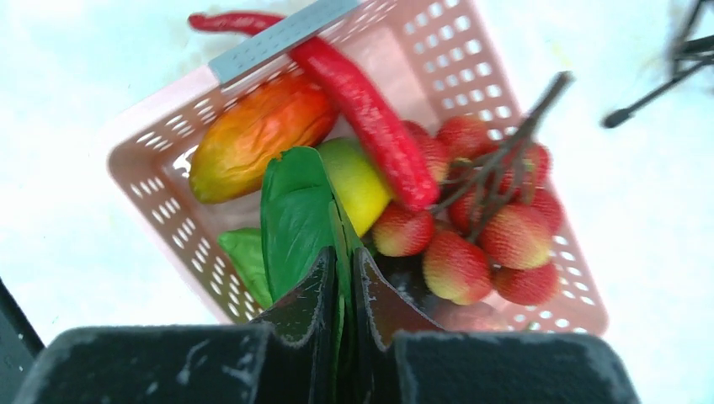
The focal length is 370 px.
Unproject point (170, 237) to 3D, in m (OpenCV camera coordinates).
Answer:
(-0.088, 0.016, 0.170)

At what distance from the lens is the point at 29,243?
8.30 inches

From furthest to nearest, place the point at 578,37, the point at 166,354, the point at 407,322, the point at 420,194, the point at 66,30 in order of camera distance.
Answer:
the point at 578,37
the point at 66,30
the point at 420,194
the point at 407,322
the point at 166,354

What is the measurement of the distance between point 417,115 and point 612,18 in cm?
23.6

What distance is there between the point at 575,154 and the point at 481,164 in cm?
20.7

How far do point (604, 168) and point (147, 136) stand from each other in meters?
0.401

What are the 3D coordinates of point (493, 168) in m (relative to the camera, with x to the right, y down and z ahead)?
(0.074, -0.019, 0.197)

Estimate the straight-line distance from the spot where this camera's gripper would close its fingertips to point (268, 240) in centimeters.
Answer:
4.0

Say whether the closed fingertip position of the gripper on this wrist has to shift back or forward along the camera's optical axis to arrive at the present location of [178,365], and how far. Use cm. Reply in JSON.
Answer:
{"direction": "back", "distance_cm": 11.8}

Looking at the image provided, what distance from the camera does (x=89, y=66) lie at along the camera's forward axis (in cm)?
21.1

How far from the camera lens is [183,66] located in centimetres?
22.8

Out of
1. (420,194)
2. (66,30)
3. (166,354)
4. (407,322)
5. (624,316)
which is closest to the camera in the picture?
(166,354)

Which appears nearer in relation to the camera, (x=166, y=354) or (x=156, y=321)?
(x=166, y=354)

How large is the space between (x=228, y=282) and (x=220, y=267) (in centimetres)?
1.2

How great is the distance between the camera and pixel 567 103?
33.9 cm

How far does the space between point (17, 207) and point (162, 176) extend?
0.266 ft

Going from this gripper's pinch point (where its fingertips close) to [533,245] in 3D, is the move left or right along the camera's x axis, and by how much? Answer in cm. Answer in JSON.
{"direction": "right", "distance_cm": 9.8}

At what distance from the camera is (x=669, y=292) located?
42.7 cm

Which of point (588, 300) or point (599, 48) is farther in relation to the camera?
point (599, 48)

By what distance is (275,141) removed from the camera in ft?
0.658

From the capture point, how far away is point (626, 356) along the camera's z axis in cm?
41.2

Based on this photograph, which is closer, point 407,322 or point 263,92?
point 407,322

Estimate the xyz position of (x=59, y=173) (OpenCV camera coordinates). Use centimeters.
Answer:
(-17.6, -1.8, 21.2)

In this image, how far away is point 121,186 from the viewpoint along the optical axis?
154mm

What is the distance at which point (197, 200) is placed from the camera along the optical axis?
0.236 metres

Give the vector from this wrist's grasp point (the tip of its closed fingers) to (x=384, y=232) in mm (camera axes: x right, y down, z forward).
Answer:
(20, -4, 64)

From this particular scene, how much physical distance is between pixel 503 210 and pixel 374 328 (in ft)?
0.494
